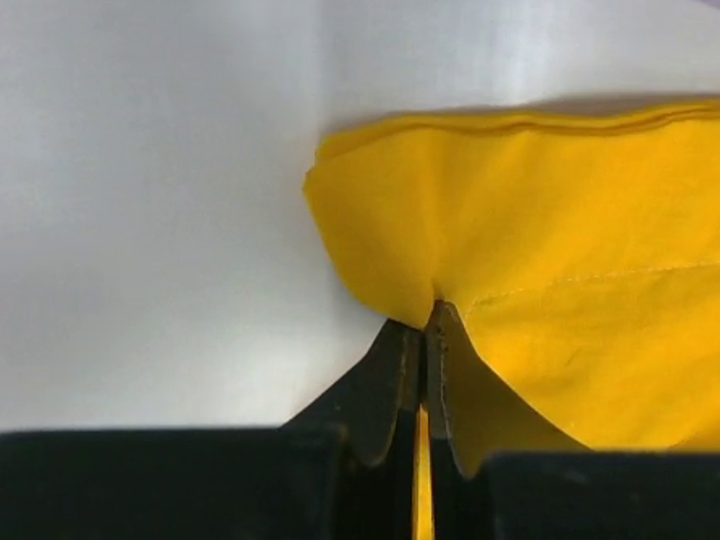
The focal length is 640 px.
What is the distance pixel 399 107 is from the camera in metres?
0.116

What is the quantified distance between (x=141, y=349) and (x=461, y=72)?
8.8 centimetres

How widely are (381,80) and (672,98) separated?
0.203 feet

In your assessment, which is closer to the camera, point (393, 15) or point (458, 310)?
point (393, 15)

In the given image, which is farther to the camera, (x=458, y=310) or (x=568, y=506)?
(x=458, y=310)

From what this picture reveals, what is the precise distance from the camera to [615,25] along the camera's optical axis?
0.112 meters

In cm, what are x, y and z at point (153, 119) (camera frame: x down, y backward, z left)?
(-2.6, -11.0, 3.5)

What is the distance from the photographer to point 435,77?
113mm

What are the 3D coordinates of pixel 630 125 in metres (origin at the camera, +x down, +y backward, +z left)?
(-0.031, -0.129, -0.058)

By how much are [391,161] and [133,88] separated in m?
0.047

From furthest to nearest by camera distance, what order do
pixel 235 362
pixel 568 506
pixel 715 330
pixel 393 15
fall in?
pixel 715 330 > pixel 235 362 > pixel 393 15 > pixel 568 506

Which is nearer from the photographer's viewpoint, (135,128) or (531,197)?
(135,128)

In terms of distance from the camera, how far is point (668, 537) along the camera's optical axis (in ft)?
0.099

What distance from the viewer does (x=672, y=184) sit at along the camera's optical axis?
14.1 cm

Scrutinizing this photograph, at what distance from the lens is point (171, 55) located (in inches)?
4.09

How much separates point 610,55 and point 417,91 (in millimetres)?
39

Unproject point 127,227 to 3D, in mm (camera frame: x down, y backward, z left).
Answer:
(-8, -122, 43)

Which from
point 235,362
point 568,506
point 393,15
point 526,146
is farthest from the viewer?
point 235,362

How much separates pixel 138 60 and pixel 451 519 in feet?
0.284

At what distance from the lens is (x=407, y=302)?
0.142 metres

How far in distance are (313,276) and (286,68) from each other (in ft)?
0.149

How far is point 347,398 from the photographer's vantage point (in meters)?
0.091

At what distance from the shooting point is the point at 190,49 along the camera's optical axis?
4.09 inches
